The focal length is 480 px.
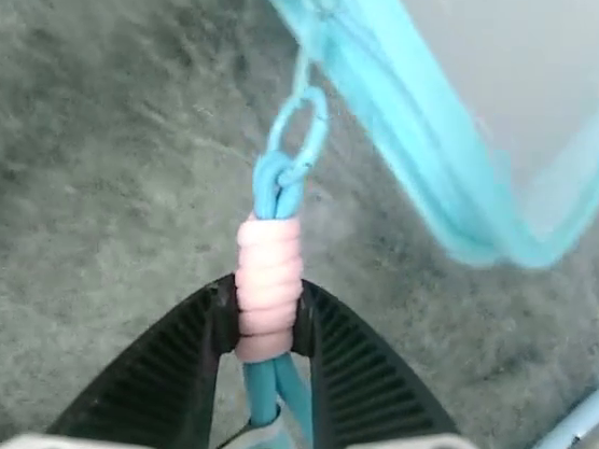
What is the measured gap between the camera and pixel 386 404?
9.0cm

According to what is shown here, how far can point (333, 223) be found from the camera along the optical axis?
21.4 cm

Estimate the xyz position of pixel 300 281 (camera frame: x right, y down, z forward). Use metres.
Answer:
(0.000, 0.016, 0.132)

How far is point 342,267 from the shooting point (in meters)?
0.218

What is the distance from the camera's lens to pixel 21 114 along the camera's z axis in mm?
189

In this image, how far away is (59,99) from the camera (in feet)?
0.624

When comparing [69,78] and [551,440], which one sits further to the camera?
[551,440]

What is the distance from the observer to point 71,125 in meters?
0.192

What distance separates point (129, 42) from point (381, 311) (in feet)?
0.514

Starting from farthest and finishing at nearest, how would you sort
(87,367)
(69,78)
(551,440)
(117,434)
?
(551,440)
(87,367)
(69,78)
(117,434)

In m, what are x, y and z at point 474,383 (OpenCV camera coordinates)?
(0.084, 0.077, 0.237)

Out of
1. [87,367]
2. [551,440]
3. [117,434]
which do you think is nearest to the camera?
[117,434]

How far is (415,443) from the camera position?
7.7 centimetres

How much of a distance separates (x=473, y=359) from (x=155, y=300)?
0.151 m

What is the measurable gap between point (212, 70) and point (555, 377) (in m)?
0.217

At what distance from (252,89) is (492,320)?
154mm

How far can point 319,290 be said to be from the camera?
12.9cm

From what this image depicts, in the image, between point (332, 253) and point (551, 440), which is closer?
point (332, 253)

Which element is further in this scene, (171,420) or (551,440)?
(551,440)

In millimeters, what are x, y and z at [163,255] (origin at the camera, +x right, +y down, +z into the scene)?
(-58, 13, 206)

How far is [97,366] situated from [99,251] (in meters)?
0.051

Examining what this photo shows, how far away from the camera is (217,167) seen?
0.203 metres

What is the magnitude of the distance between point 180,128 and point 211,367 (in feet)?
0.396
